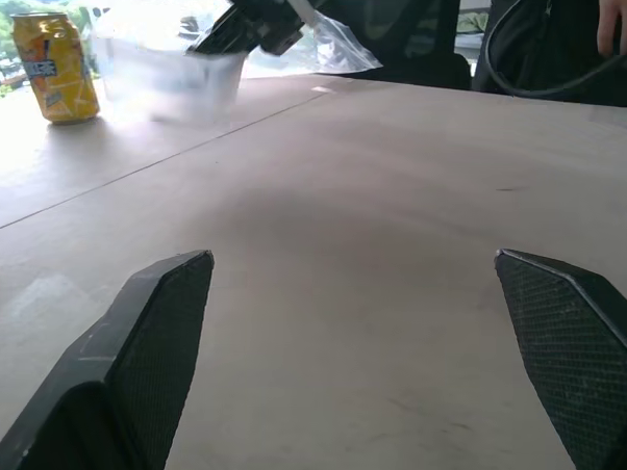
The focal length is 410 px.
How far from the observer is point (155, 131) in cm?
46.1

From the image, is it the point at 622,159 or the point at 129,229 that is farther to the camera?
the point at 622,159

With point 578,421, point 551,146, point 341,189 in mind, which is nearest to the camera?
point 578,421

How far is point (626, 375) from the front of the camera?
2.37 inches

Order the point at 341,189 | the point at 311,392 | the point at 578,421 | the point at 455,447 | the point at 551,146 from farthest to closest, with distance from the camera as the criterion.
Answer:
the point at 551,146, the point at 341,189, the point at 311,392, the point at 455,447, the point at 578,421

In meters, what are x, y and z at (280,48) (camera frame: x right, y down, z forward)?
(-0.030, -0.170, 0.370)

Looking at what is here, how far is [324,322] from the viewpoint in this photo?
19.2 centimetres

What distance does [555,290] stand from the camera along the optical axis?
0.256 feet

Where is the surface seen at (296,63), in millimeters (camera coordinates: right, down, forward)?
(-27, -274, 651)

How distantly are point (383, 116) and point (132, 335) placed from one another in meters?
0.46

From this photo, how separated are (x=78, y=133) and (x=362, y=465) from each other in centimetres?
47.3

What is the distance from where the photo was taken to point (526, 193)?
0.31 meters

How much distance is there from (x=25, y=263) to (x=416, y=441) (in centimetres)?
23.8

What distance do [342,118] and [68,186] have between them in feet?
0.97

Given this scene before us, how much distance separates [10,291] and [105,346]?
0.673ft

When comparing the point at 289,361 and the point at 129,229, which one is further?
the point at 129,229

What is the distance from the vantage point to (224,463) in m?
0.13

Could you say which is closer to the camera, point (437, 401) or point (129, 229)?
point (437, 401)

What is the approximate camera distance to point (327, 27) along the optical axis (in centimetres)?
69.4

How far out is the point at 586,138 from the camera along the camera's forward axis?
1.342ft

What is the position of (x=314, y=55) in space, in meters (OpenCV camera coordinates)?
(0.001, -0.293, 0.665)

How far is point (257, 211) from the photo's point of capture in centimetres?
29.1

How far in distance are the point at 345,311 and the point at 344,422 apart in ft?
0.20
